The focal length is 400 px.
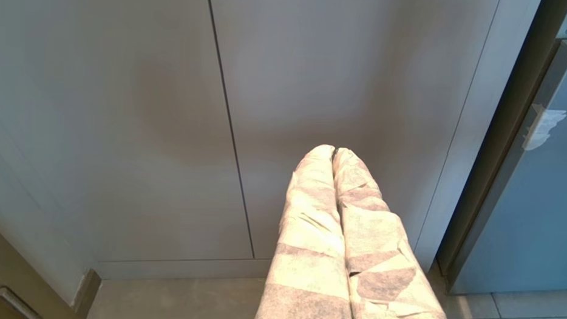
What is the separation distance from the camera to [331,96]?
0.769m

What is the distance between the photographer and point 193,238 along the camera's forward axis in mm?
1093

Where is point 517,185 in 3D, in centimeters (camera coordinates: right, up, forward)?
(48.7, -5.4, 82.0)

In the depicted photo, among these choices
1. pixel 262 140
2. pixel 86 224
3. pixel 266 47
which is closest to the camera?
pixel 266 47

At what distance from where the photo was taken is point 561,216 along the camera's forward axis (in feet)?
2.934

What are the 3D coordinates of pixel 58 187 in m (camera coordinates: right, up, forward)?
(-0.522, -0.065, 0.939)

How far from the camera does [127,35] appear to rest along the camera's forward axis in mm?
682

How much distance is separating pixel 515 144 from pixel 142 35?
28.33 inches

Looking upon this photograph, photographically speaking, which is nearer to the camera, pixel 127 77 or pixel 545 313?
pixel 127 77

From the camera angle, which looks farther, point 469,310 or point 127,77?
point 469,310

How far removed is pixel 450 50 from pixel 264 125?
369 millimetres

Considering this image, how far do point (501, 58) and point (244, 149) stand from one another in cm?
52.0

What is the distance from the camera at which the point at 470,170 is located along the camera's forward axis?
37.80 inches

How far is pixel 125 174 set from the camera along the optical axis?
91.5 cm

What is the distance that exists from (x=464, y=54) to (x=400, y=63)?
0.111 metres

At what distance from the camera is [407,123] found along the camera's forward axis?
2.676ft

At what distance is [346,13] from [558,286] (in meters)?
1.042

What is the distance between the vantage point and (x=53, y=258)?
1024 mm

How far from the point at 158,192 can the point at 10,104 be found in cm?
33.6

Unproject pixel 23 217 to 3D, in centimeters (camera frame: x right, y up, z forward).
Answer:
(-58.8, -13.1, 91.4)

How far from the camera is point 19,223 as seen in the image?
898 mm

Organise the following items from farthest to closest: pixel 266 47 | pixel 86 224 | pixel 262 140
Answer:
pixel 86 224 > pixel 262 140 > pixel 266 47

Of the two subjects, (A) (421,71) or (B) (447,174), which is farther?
(B) (447,174)
